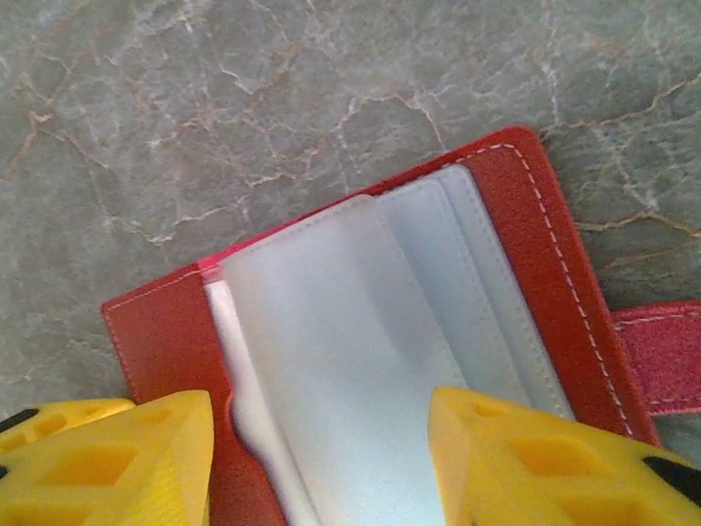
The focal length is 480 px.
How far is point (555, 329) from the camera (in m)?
0.10
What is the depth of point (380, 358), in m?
0.11
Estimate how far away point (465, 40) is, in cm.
9.8
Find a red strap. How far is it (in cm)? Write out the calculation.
Pixel: (659, 334)
Endpoints: (656, 305), (666, 413)
Size in the image = √((666 - 656)² + (413 - 305)²) = 108 px
True size ≈ 2.2 cm
Distance from the camera = focal length · true size / size in the image = 480 · 2.2 / 108 = 9.8 cm
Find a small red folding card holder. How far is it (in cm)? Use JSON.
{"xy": [618, 379], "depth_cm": 9.3}
